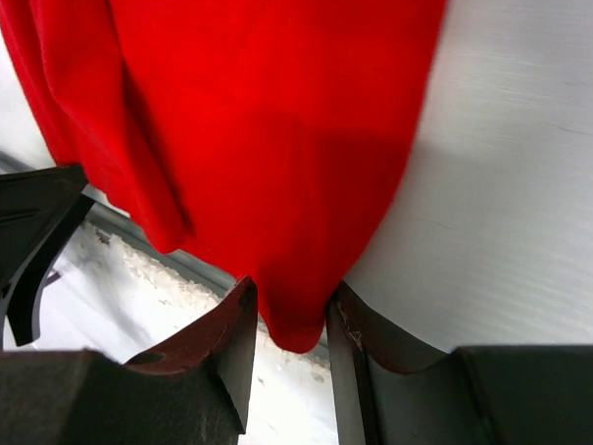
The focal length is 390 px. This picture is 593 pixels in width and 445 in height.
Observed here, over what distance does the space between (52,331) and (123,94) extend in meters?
0.579

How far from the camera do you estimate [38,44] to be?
6.74 inches

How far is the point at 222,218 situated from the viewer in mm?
158

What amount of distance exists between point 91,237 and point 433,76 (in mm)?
264

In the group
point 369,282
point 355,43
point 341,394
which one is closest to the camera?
point 355,43

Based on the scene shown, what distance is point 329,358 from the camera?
15.8 cm

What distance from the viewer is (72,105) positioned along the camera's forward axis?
5.87 inches

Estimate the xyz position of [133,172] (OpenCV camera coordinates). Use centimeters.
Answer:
(-6.9, -2.1, 16.3)

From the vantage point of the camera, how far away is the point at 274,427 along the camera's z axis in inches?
9.43

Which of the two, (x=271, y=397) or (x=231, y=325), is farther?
(x=271, y=397)

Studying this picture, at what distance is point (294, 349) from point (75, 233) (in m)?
0.223

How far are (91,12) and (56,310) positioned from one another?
0.459m

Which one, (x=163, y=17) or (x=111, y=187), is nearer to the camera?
(x=163, y=17)

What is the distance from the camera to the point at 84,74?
0.483 feet

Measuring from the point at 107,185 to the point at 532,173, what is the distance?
0.646 ft

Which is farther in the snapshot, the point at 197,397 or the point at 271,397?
the point at 271,397

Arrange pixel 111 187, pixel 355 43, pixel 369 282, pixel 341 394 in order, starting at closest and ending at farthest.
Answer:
pixel 355 43 < pixel 341 394 < pixel 369 282 < pixel 111 187

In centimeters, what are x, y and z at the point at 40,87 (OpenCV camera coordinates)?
(-12.4, -6.6, 18.5)

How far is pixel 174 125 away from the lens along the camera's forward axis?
0.149 metres

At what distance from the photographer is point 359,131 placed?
10.2cm

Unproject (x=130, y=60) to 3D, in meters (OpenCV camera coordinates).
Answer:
(-0.063, -0.062, 0.146)

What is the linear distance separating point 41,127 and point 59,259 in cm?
19.0

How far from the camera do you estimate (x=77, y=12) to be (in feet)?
0.456
